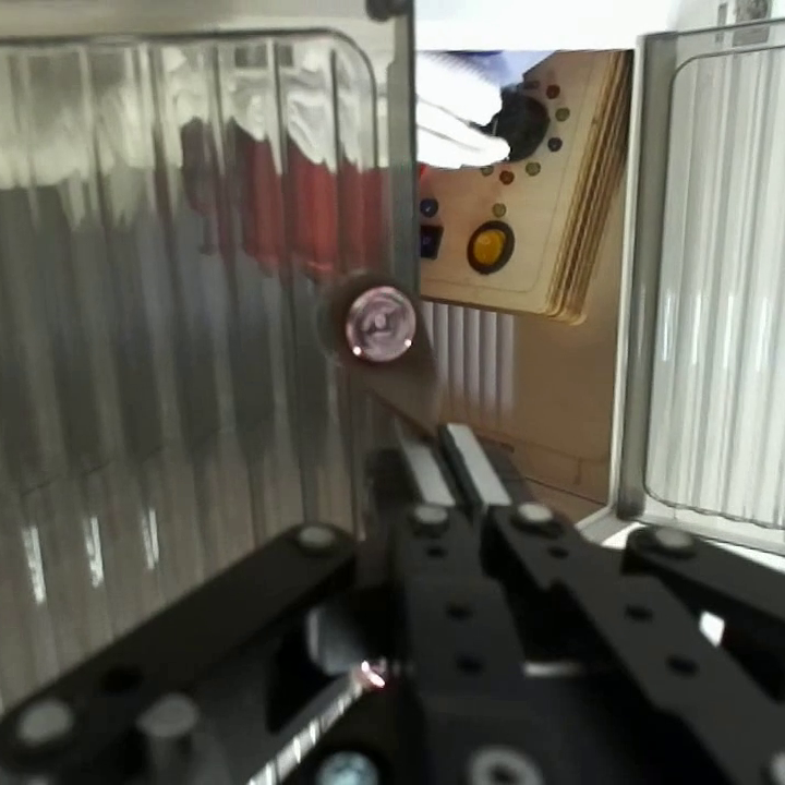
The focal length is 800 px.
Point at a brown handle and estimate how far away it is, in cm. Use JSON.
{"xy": [405, 375], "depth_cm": 16.8}
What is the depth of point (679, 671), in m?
0.088
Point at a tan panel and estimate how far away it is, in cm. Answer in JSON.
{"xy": [543, 219], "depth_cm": 32.5}
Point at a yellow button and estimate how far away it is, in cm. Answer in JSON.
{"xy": [488, 250], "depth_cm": 34.2}
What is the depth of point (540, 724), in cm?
7.8
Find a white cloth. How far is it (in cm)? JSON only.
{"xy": [451, 112], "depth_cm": 28.9}
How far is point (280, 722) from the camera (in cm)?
11.4
